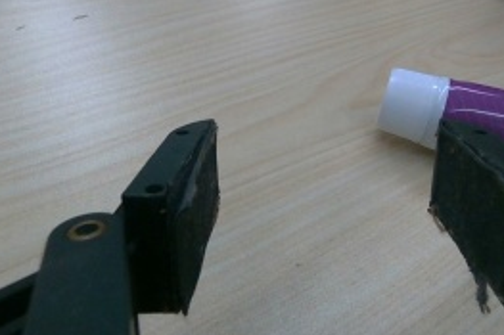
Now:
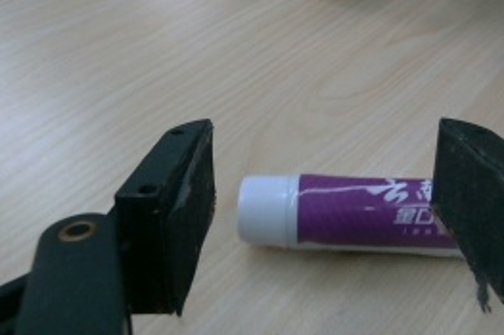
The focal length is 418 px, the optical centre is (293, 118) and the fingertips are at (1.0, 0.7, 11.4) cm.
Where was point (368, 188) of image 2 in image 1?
out of view
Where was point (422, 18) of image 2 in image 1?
out of view
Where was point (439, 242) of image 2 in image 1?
out of view
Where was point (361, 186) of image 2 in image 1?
out of view
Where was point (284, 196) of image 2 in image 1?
[434, 88]
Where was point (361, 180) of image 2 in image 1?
out of view
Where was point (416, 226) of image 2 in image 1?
out of view
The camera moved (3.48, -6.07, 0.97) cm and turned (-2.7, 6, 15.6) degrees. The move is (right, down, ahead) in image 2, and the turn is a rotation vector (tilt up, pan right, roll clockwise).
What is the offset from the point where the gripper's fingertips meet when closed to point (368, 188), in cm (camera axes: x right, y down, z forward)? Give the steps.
In image 1: out of view, so can't triangulate
Estimated depth ~ 15.3 cm
Right of the camera = (x - centre x) * depth / focal length = (368 - 293) * 15.3 / 418 = 2.7 cm
Down from the camera = (y - centre y) * depth / focal length = (188 - 118) * 15.3 / 418 = 2.6 cm
From the fingertips = (right, down, depth) - fingertips = (2.7, 2.6, 15.3) - (1.0, 0.7, 11.4) = (1.7, 1.9, 3.9) cm
Is that point where the fingertips would close? no
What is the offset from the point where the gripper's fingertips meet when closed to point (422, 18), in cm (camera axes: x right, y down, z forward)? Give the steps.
In image 1: out of view, so can't triangulate
Estimated depth ~ 30.2 cm
Right of the camera = (x - centre x) * depth / focal length = (422 - 293) * 30.2 / 418 = 9.3 cm
Down from the camera = (y - centre y) * depth / focal length = (18 - 118) * 30.2 / 418 = -7.2 cm
From the fingertips = (right, down, depth) - fingertips = (9.3, -7.2, 30.2) - (1.0, 0.7, 11.4) = (8.3, -7.9, 18.8) cm
Is that point where the fingertips would close? no
